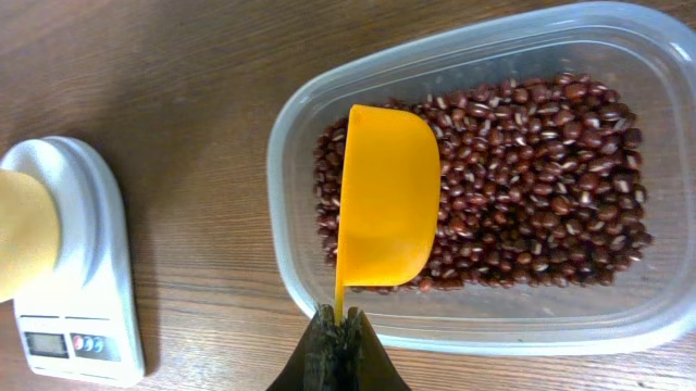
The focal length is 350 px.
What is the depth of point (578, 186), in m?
0.144
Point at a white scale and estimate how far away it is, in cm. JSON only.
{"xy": [73, 308], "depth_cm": 30.8}
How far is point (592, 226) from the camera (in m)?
0.143
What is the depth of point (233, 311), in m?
0.267
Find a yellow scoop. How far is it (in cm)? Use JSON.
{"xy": [389, 184], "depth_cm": 10.7}
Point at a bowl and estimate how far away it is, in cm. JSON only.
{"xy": [617, 41], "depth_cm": 12.0}
